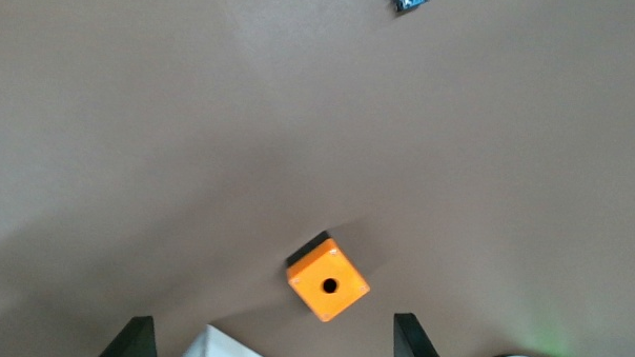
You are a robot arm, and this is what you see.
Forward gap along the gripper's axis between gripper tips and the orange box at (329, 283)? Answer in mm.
343 millimeters
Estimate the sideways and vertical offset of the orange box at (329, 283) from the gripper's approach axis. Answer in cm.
Right by 5.0 centimeters, down by 12.0 centimeters
